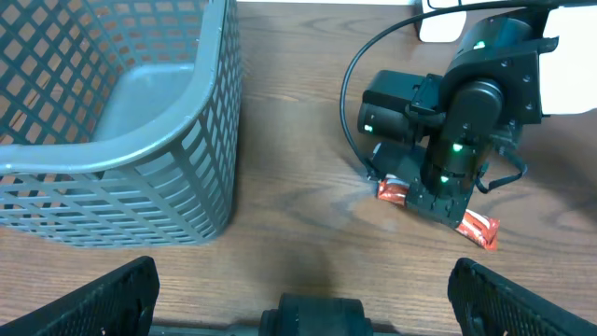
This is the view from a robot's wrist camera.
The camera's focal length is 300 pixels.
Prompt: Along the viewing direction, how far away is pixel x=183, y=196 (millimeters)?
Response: 276 millimeters

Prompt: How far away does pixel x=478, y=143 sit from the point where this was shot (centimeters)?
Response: 26.9 centimeters

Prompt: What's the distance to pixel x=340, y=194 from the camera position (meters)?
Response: 0.461 meters

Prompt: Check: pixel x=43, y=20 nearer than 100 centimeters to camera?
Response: yes

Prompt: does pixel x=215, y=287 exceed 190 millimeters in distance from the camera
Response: yes

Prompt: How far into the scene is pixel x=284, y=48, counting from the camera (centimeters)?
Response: 64.7 centimeters

